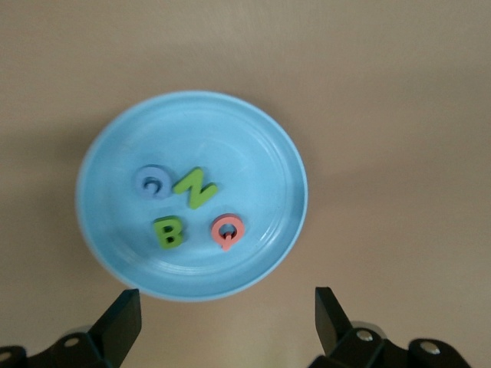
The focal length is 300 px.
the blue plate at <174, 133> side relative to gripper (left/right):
left
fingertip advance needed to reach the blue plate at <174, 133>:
4 in
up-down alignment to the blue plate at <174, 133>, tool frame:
4 in up
